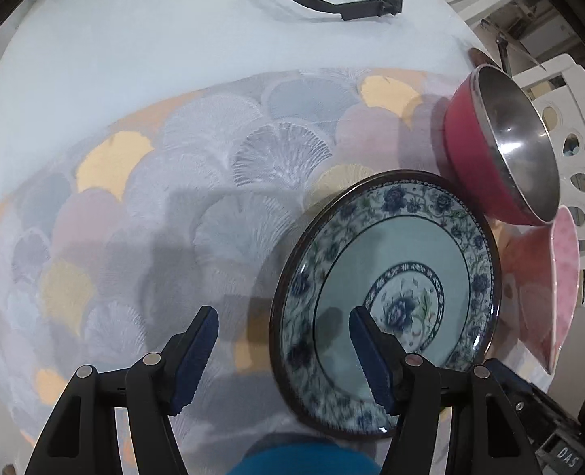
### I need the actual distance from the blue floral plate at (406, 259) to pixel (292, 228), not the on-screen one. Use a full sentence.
In the real scene, the blue floral plate at (406, 259) and pixel (292, 228) are separated by 6.9 cm, point to point.

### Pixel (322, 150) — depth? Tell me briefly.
Measured from the camera, pixel (322, 150) is 14.1 cm away.

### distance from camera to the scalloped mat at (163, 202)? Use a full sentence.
From the lens, the scalloped mat at (163, 202) is about 12.3 cm away.

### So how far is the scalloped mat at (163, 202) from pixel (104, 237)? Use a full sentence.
The real-world distance between the scalloped mat at (163, 202) and pixel (104, 237) is approximately 4.4 cm.

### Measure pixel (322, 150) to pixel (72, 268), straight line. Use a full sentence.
Measured point to point, pixel (322, 150) and pixel (72, 268) are 17.4 cm apart.

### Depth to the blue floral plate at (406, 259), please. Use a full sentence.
The camera is separated from the blue floral plate at (406, 259) by 13.4 cm.

